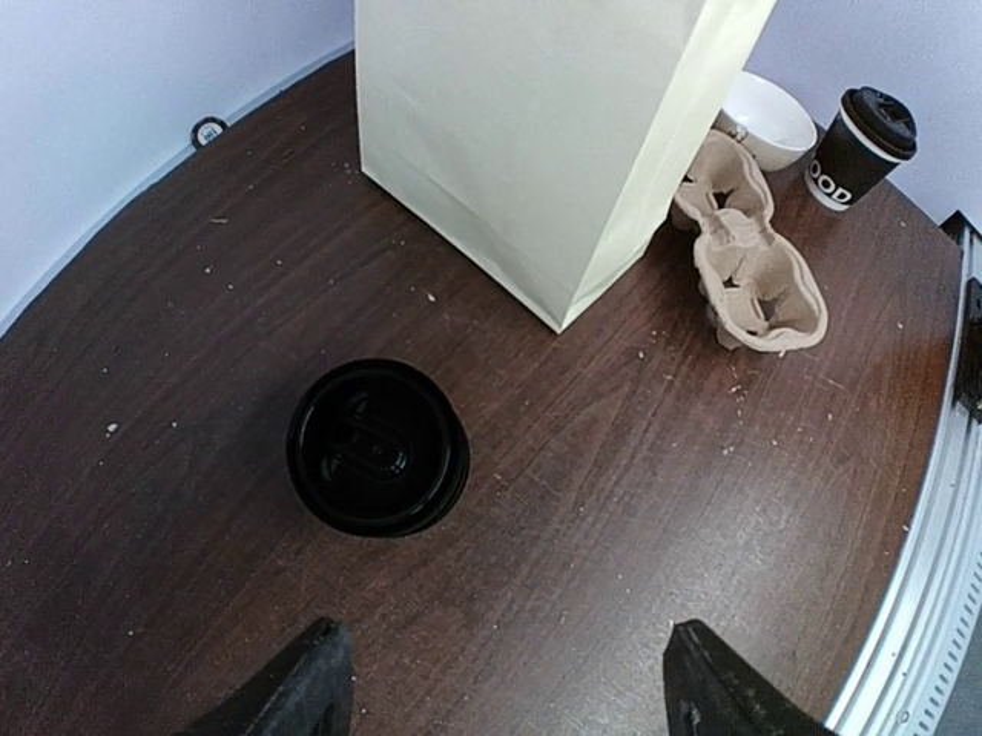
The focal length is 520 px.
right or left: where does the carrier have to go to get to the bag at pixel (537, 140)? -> Left
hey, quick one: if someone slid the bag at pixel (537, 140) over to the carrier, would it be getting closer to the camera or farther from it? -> Farther
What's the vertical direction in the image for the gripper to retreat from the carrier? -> Down
